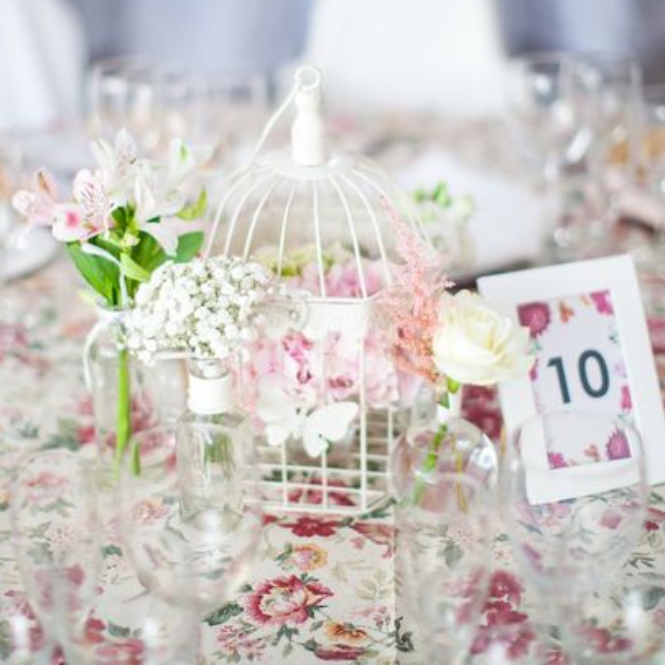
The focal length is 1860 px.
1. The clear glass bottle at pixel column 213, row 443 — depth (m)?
The camera sees the clear glass bottle at pixel column 213, row 443 at a depth of 1.347 metres.
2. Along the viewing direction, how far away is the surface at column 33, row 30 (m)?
The range from the camera to the surface at column 33, row 30 is 2.299 metres.
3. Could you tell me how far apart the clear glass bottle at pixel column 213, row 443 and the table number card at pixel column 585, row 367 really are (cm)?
The clear glass bottle at pixel column 213, row 443 and the table number card at pixel column 585, row 367 sit about 30.6 centimetres from each other.
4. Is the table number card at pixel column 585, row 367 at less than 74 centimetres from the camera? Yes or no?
no
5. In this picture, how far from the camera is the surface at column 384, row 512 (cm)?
The surface at column 384, row 512 sits 144.2 centimetres from the camera.
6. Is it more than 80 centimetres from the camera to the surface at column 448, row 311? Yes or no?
yes
